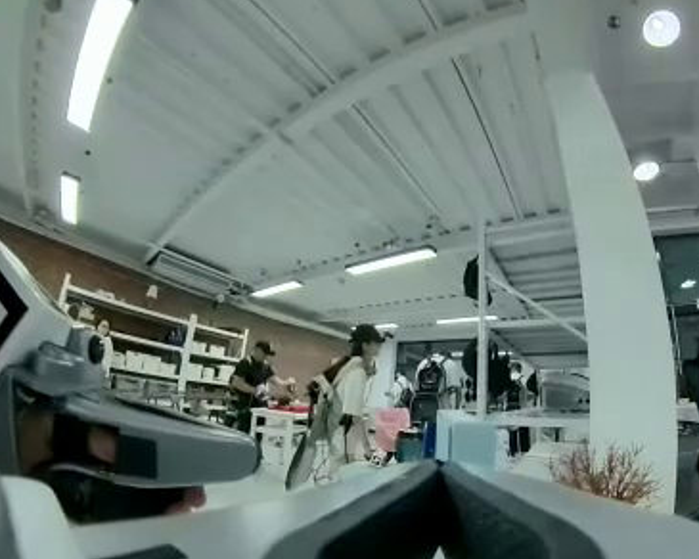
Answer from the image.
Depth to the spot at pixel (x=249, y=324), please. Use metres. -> Depth: 5.84 metres.
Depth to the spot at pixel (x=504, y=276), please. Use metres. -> Depth: 1.64 metres.
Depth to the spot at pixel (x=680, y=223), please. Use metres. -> Depth: 3.56 metres.
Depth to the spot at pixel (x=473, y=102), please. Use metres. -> Depth: 1.70 metres.
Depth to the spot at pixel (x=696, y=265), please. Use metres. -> Depth: 3.31 metres.
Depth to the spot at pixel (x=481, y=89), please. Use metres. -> Depth: 1.60 metres.
